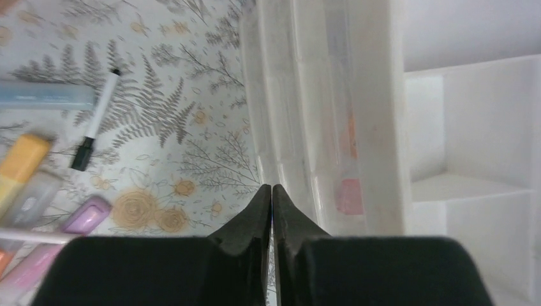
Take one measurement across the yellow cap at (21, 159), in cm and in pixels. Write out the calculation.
Physical span ≈ 4.2 cm
Edge pixels: (10, 178), (37, 137)
Span in the image = √((37 − 10)² + (178 − 137)²) = 49 px
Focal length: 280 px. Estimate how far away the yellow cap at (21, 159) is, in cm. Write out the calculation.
Depth = focal length × physical span ÷ span in the image = 280 × 4.2 ÷ 49 = 24.0 cm
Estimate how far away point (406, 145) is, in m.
0.127
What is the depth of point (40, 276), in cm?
26.0
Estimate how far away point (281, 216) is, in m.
0.095
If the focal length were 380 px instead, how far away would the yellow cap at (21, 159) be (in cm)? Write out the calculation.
Depth = focal length × physical span ÷ span in the image = 380 × 4.2 ÷ 49 = 32.6 cm
